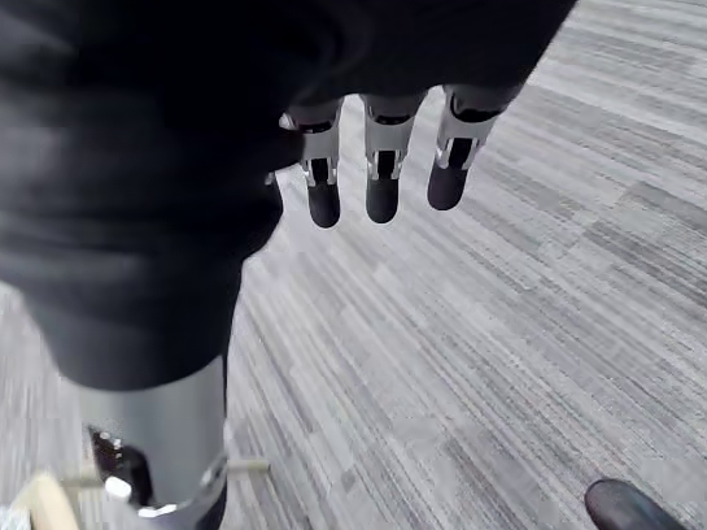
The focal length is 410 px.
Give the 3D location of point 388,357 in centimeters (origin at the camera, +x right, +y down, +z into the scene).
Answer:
(6.8, 18.3, 80.7)

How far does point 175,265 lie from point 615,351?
0.729 metres

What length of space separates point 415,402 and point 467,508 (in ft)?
0.593

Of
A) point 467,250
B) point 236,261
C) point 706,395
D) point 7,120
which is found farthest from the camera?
point 467,250

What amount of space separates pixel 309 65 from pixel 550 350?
0.718m

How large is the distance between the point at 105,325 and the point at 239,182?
0.100 feet

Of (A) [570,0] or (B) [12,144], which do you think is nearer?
(B) [12,144]

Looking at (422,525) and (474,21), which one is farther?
(422,525)

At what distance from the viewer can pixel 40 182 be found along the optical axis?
1.99 inches

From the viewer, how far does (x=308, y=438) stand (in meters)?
0.805

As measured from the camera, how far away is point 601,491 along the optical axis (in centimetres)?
56.4

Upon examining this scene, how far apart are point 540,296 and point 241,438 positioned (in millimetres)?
669

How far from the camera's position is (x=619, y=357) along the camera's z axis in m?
0.641

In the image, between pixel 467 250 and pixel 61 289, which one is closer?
pixel 61 289

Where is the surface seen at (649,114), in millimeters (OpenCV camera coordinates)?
(535, -270, 826)

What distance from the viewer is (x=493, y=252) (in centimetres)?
81.4

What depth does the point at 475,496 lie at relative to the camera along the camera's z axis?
62.9cm

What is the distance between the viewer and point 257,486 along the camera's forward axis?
2.648 feet

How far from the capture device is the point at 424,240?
2.931 feet

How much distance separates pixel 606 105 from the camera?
2.860 feet

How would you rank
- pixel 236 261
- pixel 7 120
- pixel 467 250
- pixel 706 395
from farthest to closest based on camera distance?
pixel 467 250, pixel 706 395, pixel 236 261, pixel 7 120

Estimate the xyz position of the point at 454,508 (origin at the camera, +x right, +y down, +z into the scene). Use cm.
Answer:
(15.6, 37.8, 63.3)

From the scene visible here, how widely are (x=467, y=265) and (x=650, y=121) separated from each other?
0.406 metres
